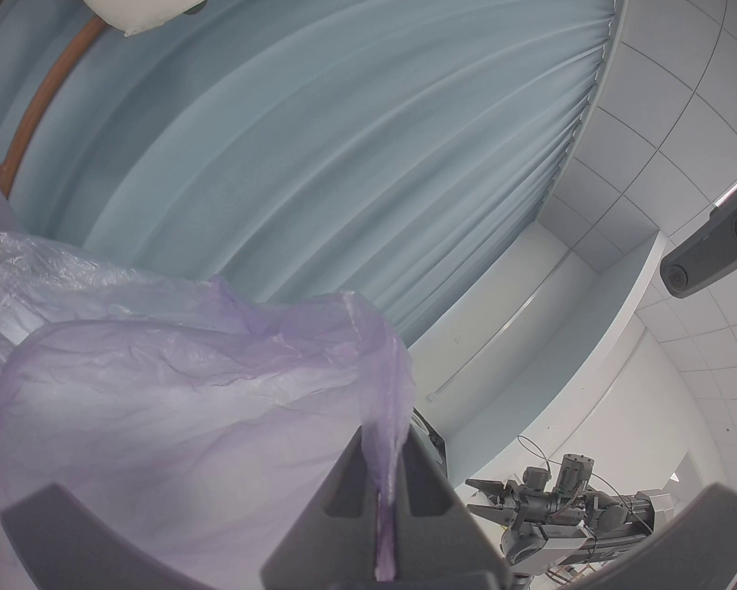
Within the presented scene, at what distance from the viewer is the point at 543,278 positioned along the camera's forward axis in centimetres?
244.4

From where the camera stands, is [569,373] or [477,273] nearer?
[569,373]

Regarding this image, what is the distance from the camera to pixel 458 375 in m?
2.44

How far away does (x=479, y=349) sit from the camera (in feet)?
8.08

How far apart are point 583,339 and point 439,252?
153.9 cm

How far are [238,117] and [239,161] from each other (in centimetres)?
7.7

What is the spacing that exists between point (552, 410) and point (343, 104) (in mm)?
1867

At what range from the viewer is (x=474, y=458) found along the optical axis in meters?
1.43

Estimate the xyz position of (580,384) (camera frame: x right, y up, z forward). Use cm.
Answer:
(143.3, -60.7, 120.2)

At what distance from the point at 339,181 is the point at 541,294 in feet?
9.31

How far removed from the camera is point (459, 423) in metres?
2.31

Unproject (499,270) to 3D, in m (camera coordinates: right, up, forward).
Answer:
(1.546, 0.299, 2.588)

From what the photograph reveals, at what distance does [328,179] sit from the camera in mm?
517

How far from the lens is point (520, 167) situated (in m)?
1.09

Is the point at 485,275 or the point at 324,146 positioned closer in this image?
the point at 324,146

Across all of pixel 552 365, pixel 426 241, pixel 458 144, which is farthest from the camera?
pixel 552 365

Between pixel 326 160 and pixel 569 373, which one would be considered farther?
pixel 569 373

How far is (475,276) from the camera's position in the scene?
2325 mm

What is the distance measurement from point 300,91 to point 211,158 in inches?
7.73

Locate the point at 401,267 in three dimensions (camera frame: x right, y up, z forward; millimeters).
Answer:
(140, 119, 1017)

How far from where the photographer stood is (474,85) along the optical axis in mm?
510

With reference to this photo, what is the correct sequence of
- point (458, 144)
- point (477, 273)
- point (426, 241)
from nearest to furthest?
point (458, 144)
point (426, 241)
point (477, 273)

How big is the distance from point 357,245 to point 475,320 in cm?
223.7
